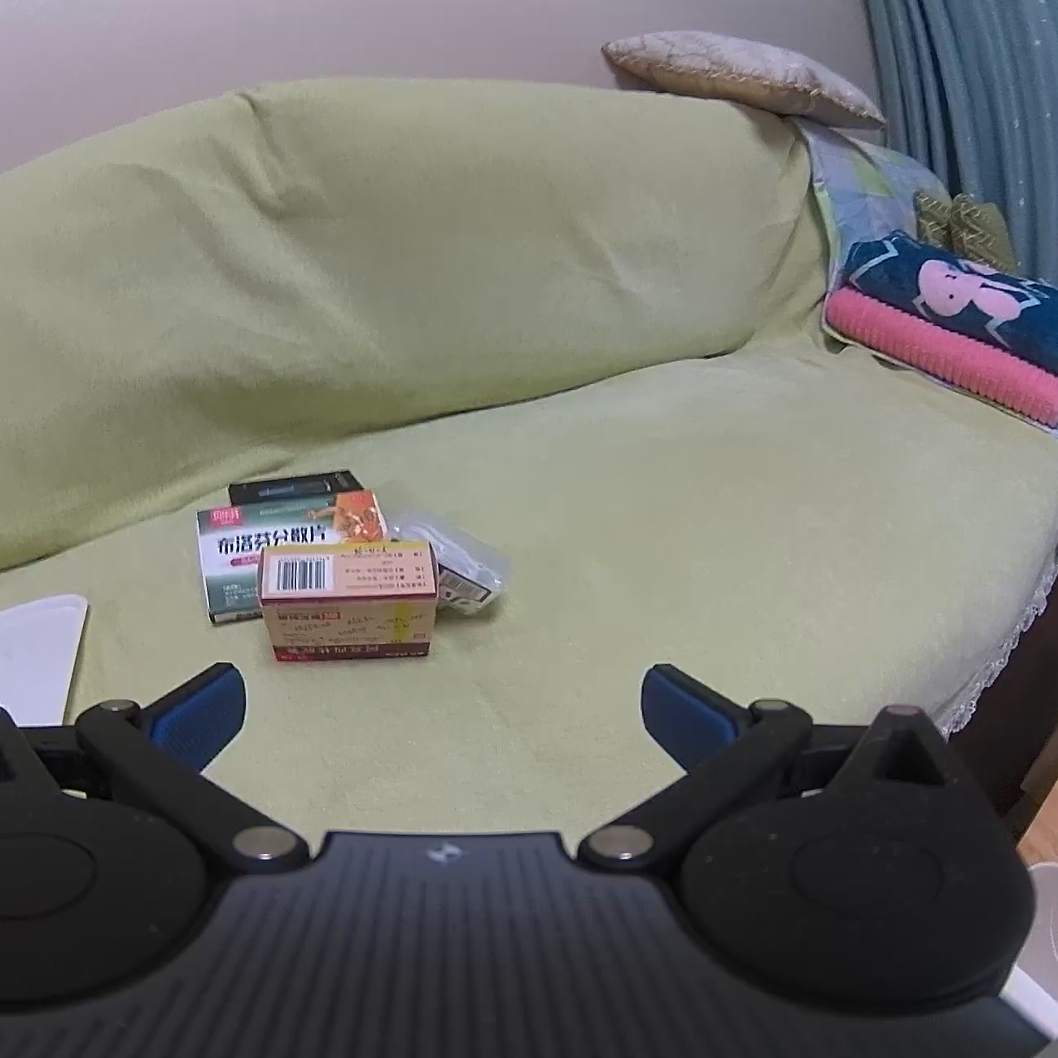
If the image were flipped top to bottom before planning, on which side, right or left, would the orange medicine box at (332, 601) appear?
Left

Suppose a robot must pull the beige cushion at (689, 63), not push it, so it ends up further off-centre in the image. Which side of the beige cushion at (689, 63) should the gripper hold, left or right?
Right

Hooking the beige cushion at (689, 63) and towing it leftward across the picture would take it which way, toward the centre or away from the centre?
Toward the centre

